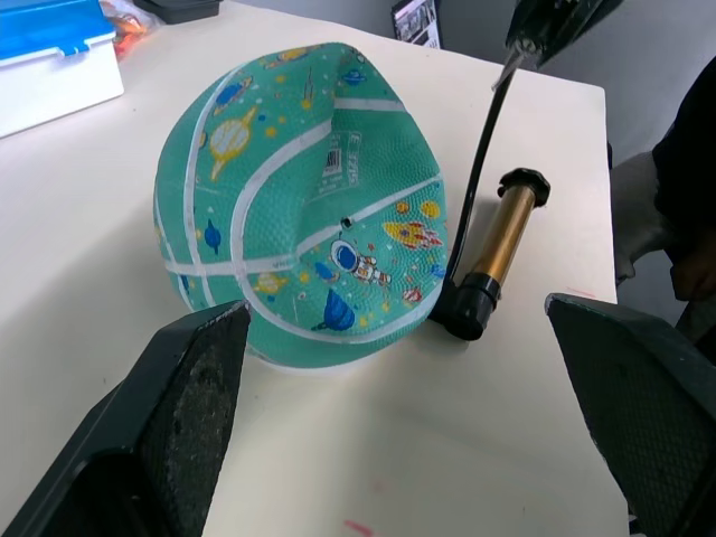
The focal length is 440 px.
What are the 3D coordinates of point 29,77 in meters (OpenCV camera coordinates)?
(-0.295, -0.164, 0.391)

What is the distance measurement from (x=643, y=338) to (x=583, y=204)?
1.287 feet

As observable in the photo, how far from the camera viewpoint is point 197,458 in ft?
0.225

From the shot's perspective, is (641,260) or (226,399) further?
(641,260)

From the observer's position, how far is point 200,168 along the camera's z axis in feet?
0.533

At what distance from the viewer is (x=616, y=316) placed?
7.9cm

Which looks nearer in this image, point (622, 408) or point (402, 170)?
point (622, 408)

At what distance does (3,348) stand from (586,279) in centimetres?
40.1

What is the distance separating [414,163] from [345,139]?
0.048 m

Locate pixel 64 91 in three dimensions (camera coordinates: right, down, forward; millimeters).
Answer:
(-284, -164, 421)

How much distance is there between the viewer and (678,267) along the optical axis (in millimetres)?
836

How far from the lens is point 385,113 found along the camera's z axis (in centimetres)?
24.3

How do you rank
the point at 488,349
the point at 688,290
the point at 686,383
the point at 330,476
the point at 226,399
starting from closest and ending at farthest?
the point at 686,383 → the point at 226,399 → the point at 330,476 → the point at 488,349 → the point at 688,290

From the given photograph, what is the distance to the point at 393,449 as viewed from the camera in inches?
9.38

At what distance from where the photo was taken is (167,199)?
0.578 feet

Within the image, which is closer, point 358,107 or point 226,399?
point 226,399

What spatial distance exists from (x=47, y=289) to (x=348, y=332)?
0.222m

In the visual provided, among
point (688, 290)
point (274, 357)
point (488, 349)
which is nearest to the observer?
point (274, 357)

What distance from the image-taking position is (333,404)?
254 mm

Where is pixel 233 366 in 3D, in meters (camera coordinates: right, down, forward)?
(-0.026, 0.021, 0.089)

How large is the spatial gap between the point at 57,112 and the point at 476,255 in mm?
417

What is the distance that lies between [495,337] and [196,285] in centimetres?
20.4

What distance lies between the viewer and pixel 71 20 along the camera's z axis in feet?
1.348
